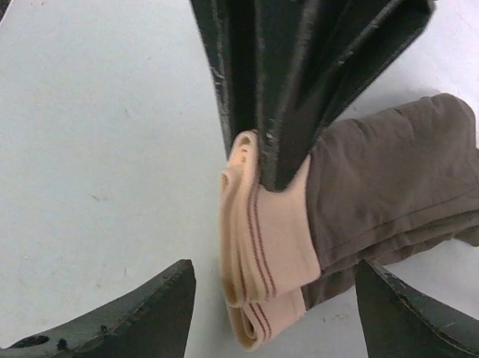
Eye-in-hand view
Where in the image do you see the brown fabric, and how far from the camera (in mm)? If something is missing from the image, reply 'n/a'. <403, 180>, 227 mm
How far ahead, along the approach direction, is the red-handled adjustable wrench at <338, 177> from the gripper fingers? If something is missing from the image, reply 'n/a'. n/a
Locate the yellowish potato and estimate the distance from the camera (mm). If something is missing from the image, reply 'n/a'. n/a
